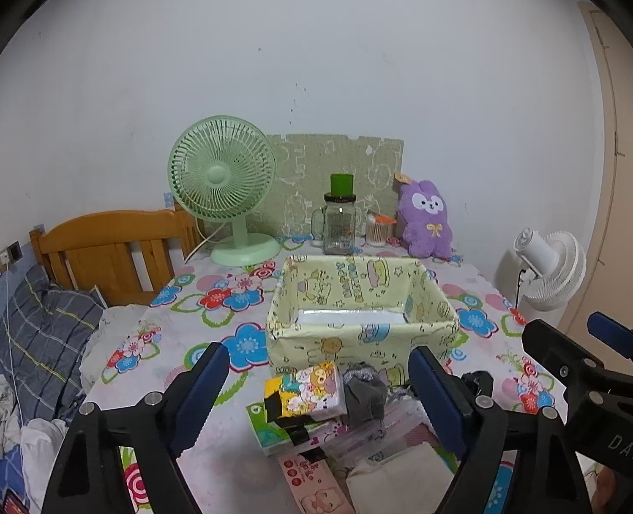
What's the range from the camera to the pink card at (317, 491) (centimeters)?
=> 15.3 cm
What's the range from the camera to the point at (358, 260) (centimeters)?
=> 36.7 cm
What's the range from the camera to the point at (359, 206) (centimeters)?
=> 71.6 cm
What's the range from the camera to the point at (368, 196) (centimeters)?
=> 70.4 cm
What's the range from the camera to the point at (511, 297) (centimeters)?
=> 85.7 cm
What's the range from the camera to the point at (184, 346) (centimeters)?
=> 32.9 cm
